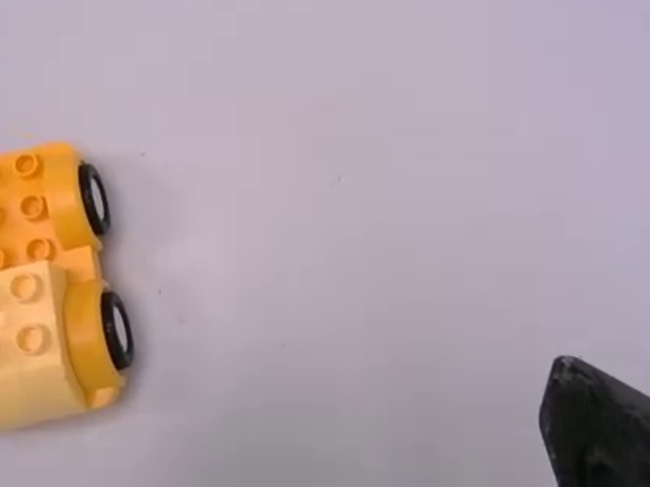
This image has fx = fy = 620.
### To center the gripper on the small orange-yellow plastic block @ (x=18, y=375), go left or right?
left

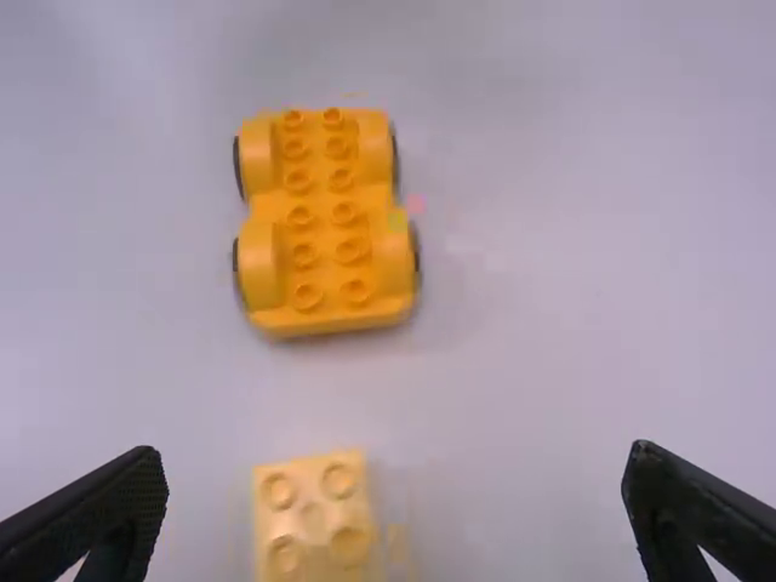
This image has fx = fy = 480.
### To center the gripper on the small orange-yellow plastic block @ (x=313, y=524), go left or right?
left

